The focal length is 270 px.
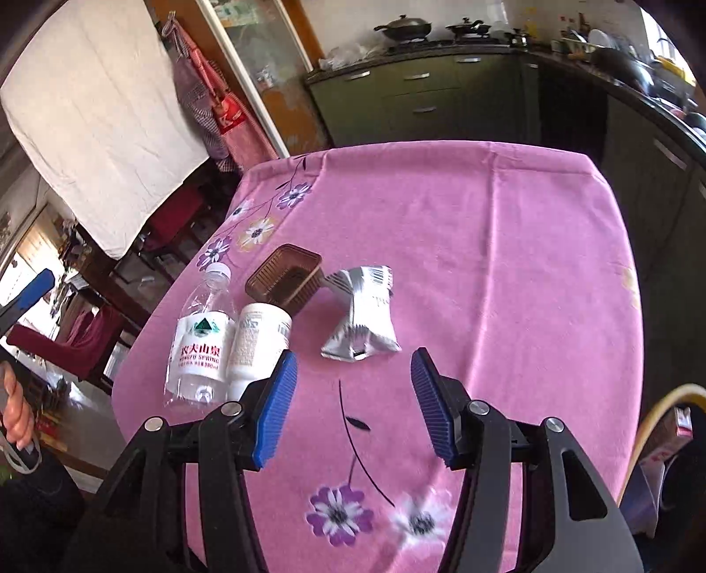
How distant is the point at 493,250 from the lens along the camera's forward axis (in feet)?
0.733

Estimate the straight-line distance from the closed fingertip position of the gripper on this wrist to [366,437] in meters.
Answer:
0.076

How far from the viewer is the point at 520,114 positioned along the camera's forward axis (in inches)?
44.39

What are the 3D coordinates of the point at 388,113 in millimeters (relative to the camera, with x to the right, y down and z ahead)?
(232, -1081, 1390)

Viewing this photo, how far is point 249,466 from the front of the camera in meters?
0.061

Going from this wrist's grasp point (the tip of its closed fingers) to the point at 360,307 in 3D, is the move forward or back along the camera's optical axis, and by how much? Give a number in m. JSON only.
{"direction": "forward", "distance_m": 0.057}

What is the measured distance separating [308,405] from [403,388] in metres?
0.074

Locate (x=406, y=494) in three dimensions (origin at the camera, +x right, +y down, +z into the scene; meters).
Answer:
(0.035, 0.129, 0.135)

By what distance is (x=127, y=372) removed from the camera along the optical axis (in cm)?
30.0

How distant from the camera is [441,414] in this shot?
7.6 cm

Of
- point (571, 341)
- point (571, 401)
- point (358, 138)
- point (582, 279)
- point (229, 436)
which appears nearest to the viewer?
point (229, 436)

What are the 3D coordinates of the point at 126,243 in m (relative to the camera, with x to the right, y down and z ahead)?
(-0.843, -0.180, 0.757)

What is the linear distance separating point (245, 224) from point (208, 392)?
0.304 metres

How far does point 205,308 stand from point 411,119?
1.648 meters

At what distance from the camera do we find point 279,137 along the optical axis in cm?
109.9

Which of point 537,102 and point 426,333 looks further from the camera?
point 537,102

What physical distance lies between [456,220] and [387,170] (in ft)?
0.487

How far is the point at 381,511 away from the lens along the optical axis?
13.1cm

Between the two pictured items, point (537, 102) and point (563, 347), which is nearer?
point (563, 347)

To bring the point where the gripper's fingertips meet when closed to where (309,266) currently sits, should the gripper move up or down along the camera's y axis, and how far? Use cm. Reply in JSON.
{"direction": "up", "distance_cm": 6.1}

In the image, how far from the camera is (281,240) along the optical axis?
34.1cm

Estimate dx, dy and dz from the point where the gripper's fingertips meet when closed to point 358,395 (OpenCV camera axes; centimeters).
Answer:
(0.5, 4.0, 6.0)

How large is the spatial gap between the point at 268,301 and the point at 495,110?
168.4 cm

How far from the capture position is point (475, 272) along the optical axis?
218mm

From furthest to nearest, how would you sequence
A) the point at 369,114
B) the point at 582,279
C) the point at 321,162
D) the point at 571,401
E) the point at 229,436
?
the point at 369,114 → the point at 321,162 → the point at 582,279 → the point at 571,401 → the point at 229,436

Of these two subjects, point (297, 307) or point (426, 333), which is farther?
point (297, 307)

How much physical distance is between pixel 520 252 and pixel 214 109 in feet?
4.297
